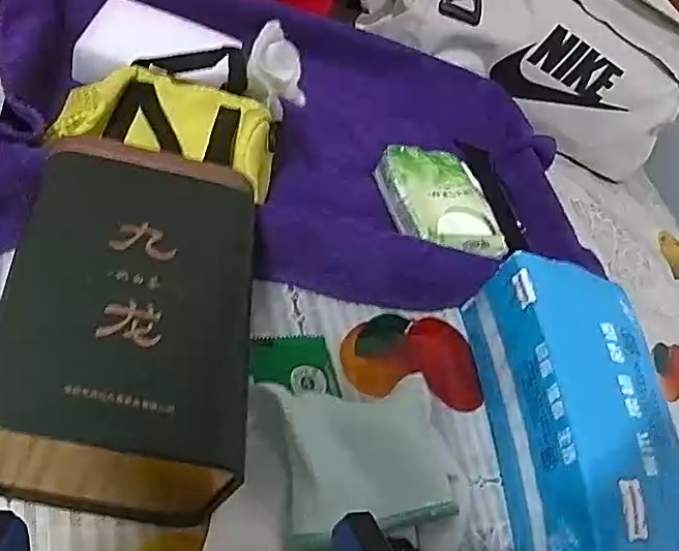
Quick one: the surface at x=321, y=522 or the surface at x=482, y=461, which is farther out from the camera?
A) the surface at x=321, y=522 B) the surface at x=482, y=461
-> B
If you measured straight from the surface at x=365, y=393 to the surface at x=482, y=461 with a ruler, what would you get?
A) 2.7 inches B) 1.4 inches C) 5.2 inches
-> A
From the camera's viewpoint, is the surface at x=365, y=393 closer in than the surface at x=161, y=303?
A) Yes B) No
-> B
